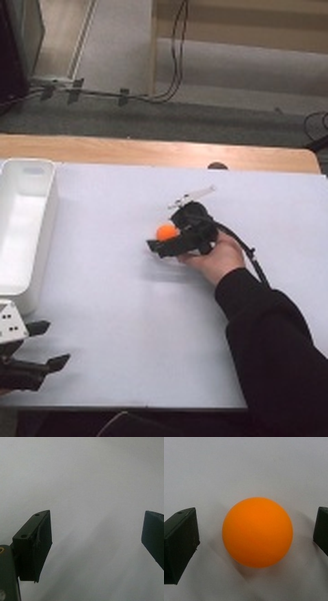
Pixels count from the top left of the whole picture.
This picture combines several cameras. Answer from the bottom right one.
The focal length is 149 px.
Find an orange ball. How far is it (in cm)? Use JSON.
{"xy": [257, 532], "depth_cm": 7.7}
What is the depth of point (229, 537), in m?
0.081
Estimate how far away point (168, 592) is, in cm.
9.9
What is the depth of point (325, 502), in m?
0.113
